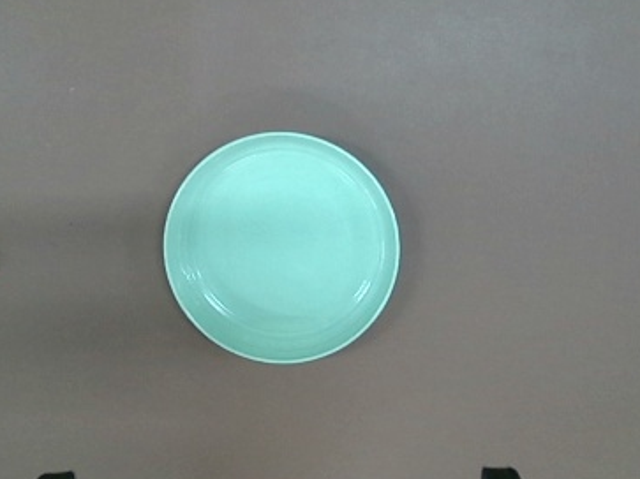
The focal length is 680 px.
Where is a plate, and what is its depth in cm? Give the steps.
Pixel: (279, 229)
Endpoints: (164, 247), (399, 247)
Size in pixels = 399 - 164 = 235 px
Physical size ≈ 19.7 cm
Distance from the camera = focal length × physical size / size in pixels = 680 × 19.7 / 235 = 57.0 cm
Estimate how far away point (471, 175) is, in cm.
58.4
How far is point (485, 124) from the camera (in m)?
0.577
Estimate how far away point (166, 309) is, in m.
0.608
